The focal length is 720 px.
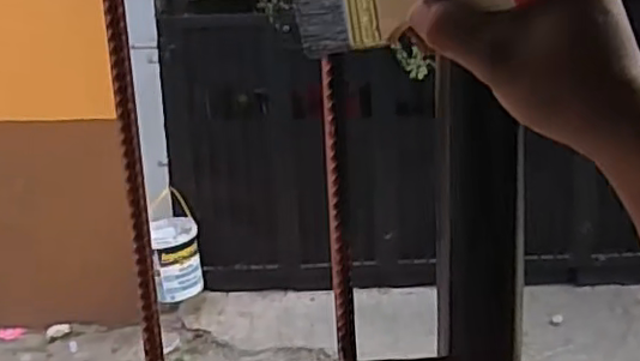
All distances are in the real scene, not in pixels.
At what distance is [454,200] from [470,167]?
2.3 cm

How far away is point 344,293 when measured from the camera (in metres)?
0.459

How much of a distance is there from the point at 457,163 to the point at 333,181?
7.7 centimetres

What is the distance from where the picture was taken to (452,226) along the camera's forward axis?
452mm

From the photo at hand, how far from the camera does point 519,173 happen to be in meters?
0.442

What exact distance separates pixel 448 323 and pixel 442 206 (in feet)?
0.259

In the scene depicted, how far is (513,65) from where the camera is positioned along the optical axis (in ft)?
0.987

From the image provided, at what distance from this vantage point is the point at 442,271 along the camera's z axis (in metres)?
0.466

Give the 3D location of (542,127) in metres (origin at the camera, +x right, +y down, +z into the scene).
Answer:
(0.097, -0.023, 0.306)

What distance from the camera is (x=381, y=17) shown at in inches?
14.42

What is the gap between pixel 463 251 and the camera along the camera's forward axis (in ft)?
1.493

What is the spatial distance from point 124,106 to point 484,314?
0.852 feet

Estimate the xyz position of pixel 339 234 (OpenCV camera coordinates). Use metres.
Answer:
(0.013, 0.033, 0.449)

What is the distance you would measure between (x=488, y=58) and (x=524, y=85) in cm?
2.0

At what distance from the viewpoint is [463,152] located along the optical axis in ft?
1.437

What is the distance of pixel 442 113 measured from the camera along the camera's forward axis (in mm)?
435

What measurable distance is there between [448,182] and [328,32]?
12.2cm

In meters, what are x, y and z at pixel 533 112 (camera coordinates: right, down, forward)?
(0.093, -0.030, 0.304)
